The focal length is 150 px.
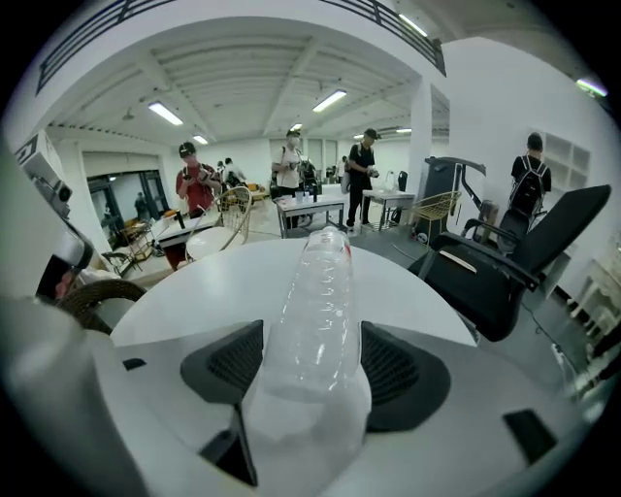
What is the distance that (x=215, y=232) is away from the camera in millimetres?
883

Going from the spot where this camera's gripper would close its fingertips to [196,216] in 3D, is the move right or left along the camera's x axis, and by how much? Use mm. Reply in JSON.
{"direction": "left", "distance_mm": 1258}

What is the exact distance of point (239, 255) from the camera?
292 mm

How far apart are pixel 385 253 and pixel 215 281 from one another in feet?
5.06

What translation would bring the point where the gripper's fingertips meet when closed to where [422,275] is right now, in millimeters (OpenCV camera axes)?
(452, 36, 385)

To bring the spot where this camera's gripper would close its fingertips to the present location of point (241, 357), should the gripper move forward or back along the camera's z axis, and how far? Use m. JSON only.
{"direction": "back", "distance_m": 0.040}

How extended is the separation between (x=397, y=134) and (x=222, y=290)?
269.30 inches

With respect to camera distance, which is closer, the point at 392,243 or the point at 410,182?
the point at 392,243

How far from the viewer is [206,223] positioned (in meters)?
1.15

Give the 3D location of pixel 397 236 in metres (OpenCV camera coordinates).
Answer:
(1.164, -0.215, 1.769)

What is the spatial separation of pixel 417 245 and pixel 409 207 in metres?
0.84

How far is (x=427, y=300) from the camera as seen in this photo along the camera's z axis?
0.505 feet

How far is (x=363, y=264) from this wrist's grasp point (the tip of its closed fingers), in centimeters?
16.8

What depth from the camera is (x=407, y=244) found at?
5.195 feet

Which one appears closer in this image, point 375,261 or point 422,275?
point 375,261

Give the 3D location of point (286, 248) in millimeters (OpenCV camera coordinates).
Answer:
(-47, -7, 302)

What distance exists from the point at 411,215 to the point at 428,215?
934 millimetres

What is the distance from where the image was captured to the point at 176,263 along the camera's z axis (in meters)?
1.22

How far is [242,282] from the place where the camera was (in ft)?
0.73

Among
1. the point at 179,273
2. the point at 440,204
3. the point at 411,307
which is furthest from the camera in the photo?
the point at 440,204

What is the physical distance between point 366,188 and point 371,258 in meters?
2.45

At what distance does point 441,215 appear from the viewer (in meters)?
1.17

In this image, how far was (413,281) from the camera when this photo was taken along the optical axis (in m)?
0.19

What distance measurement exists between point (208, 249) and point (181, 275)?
1.863ft

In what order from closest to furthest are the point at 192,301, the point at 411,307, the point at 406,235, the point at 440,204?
the point at 411,307, the point at 192,301, the point at 440,204, the point at 406,235

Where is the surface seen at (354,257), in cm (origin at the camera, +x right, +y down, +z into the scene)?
(8.2, 0.9, 25.8)

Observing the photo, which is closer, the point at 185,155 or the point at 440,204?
the point at 185,155
